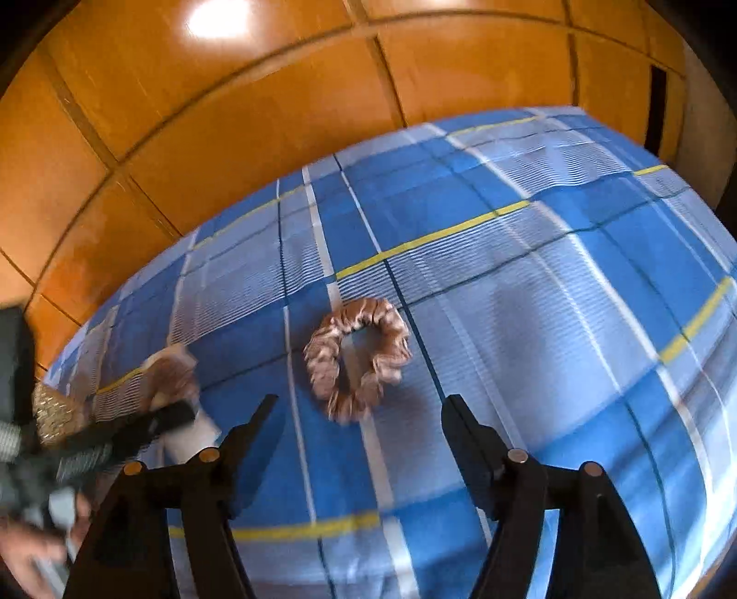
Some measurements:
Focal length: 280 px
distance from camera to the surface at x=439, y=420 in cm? 12.7 cm.
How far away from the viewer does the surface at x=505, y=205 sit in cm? 18.7 cm.
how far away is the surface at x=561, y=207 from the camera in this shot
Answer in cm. 16.9 cm.
